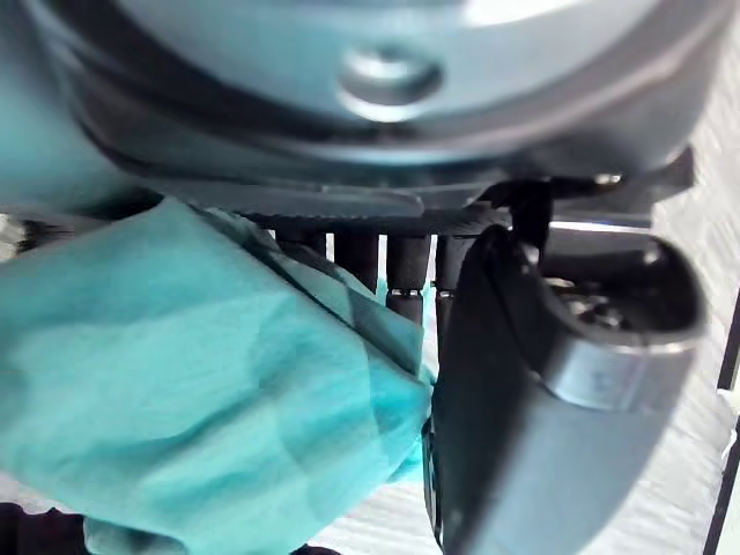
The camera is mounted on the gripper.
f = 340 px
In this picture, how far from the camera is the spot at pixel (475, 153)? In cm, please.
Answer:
Measured from the camera, the spot at pixel (475, 153) is 4.8 centimetres away.
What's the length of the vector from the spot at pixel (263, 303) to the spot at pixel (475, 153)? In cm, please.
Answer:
The distance separating the spot at pixel (263, 303) and the spot at pixel (475, 153) is roughly 5.2 centimetres.
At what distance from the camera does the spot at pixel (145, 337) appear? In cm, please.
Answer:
From the viewpoint of this photo, the spot at pixel (145, 337) is 6.9 centimetres away.
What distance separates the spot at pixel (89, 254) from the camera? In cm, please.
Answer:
In this image, the depth of the spot at pixel (89, 254) is roughly 6.9 centimetres.
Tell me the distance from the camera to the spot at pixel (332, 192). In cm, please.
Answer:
As far as I can tell, the spot at pixel (332, 192) is 5.6 centimetres from the camera.
